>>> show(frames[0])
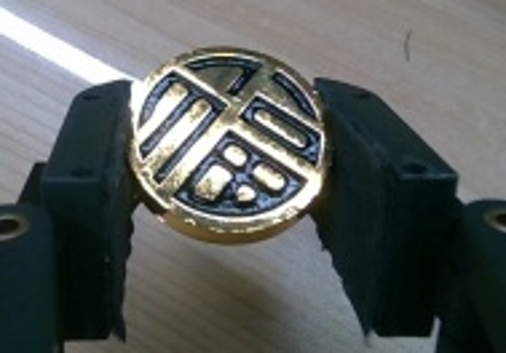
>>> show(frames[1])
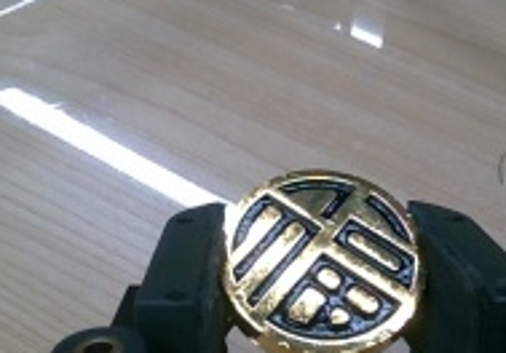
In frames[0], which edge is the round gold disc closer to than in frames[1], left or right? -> Left
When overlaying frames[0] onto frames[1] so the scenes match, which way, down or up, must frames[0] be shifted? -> Down
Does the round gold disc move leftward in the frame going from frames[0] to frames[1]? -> No
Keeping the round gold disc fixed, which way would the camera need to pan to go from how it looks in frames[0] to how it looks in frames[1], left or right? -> Left
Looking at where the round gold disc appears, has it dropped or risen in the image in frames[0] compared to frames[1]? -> Risen
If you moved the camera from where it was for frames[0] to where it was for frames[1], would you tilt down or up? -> Up
